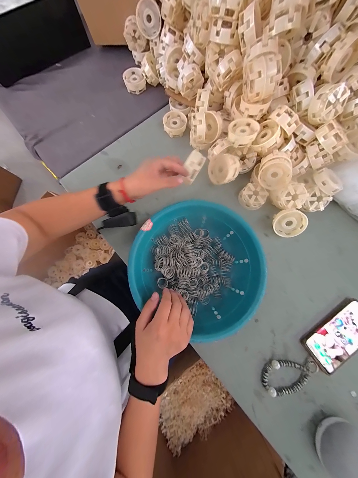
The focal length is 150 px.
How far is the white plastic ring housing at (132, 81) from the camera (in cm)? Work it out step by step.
Endpoints: (129, 68), (140, 93)
Actual size ≈ 8.8 cm
Size in the image = √((140 - 129)² + (93 - 68)²) = 27 px
Depth = focal length × actual size / size in the image = 150 × 8.8 / 27 = 48.9 cm
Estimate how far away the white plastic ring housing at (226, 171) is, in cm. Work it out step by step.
Endpoints: (207, 168), (240, 168)
Actual size ≈ 8.4 cm
Size in the image = 240 - 207 = 33 px
Depth = focal length × actual size / size in the image = 150 × 8.4 / 33 = 38.2 cm
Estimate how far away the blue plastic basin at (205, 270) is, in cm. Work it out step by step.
Endpoints: (197, 199), (197, 342)
Actual size ≈ 31.2 cm
Size in the image = 342 - 199 = 143 px
Depth = focal length × actual size / size in the image = 150 × 31.2 / 143 = 32.7 cm
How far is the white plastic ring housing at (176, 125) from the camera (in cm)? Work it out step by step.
Endpoints: (174, 110), (174, 137)
Actual size ≈ 8.1 cm
Size in the image = 137 - 110 = 27 px
Depth = focal length × actual size / size in the image = 150 × 8.1 / 27 = 45.0 cm
